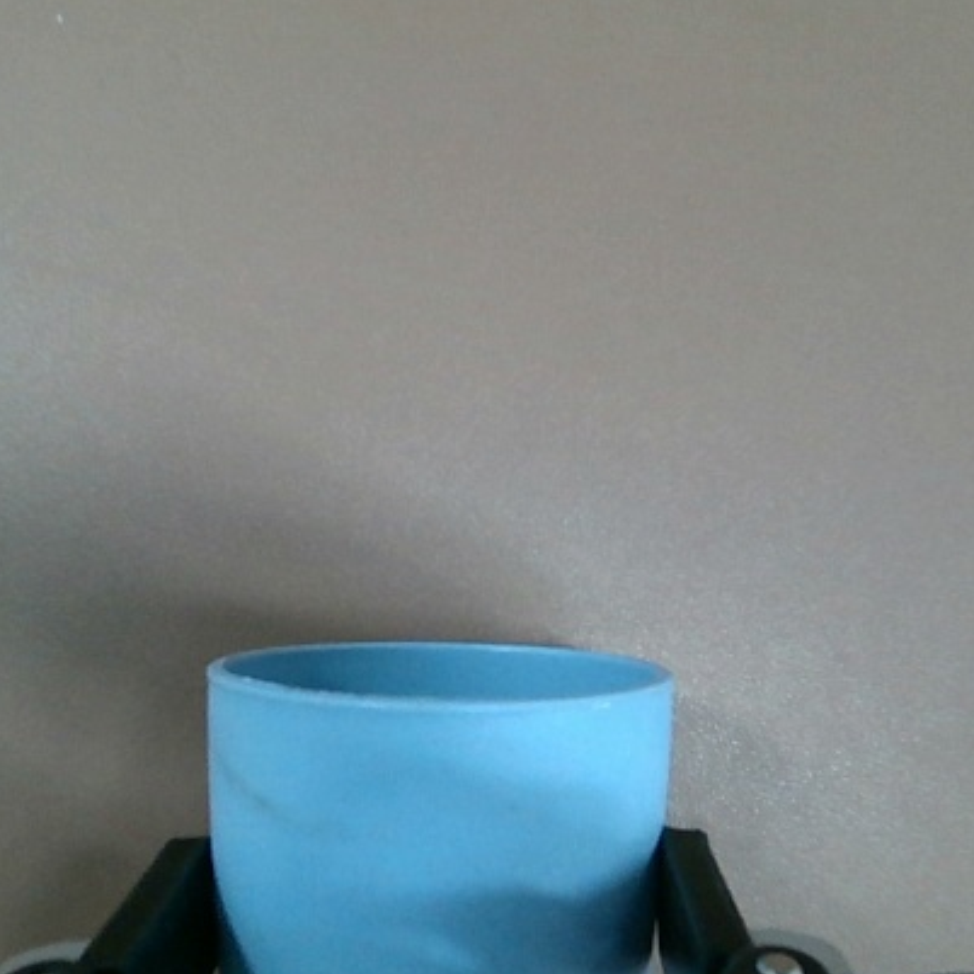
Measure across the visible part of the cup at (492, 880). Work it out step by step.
Physical span: about 6.5 cm
Endpoints: (216, 880), (652, 880)
Apparent span = 652 - 216 = 436 px
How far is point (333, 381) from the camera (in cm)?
20.0
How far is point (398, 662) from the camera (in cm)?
18.5
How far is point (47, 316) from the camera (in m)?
0.199
